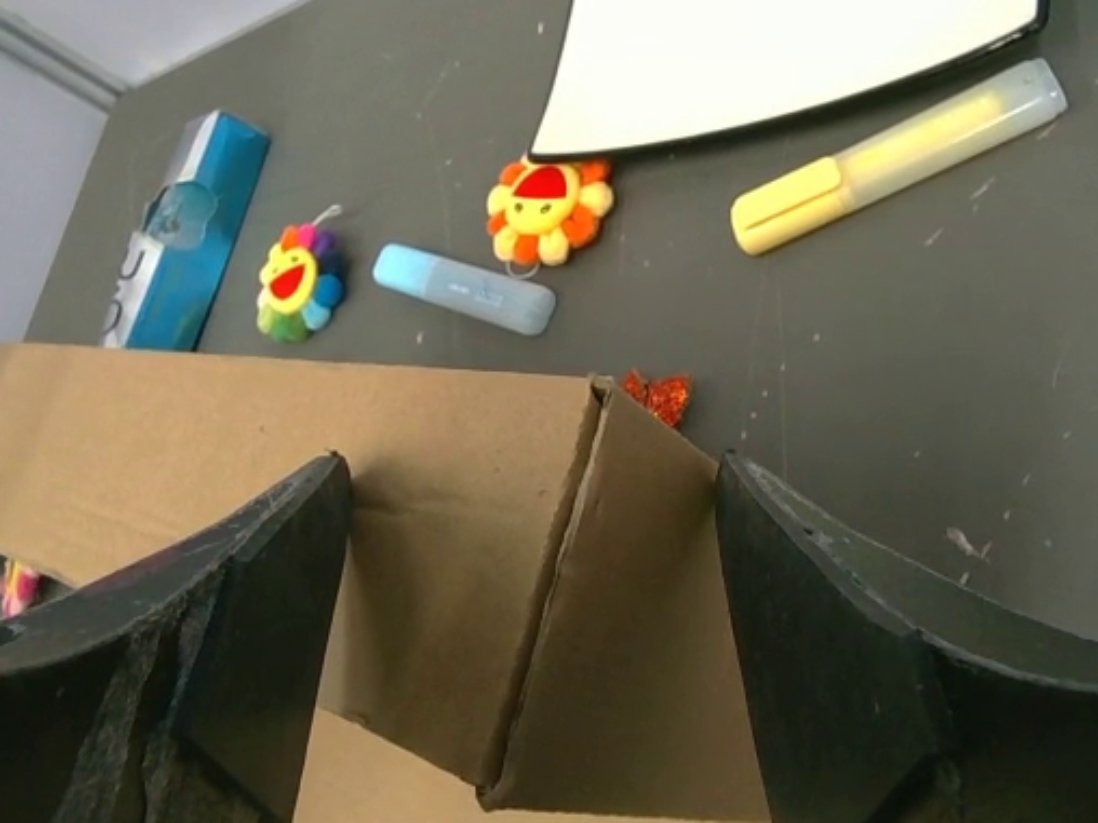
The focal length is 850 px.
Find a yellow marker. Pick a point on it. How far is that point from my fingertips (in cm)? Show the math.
Where the fingertips would meet: at (536, 476), depth ~ 14.9 cm
Yellow marker: at (997, 111), depth ~ 28.3 cm
Ahead = object depth - fingertip depth = 28.3 - 14.9 = 13.4 cm
Right of the fingertips ~ 15.2 cm
Down from the fingertips ~ -10.4 cm
Total distance = sqrt(ahead**2 + right**2 + down**2) = sqrt(13.4**2 + 15.2**2 + (-10.4)**2) = 22.8 cm
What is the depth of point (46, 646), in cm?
7.0
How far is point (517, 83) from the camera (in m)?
0.46
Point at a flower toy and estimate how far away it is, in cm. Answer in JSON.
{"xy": [545, 208], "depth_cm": 38.5}
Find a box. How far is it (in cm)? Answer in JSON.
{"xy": [530, 629], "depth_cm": 11.9}
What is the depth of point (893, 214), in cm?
30.5
